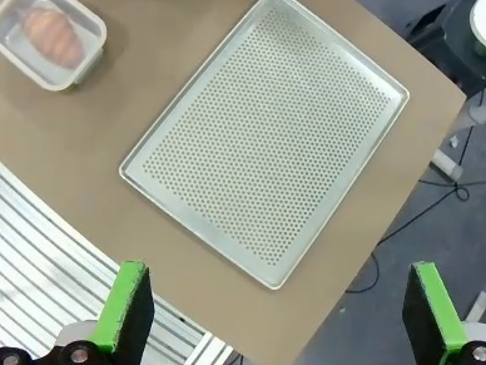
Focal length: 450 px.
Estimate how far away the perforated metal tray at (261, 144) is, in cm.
74.3
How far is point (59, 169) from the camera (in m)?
0.648
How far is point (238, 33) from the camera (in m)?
0.729
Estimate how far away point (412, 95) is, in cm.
77.3
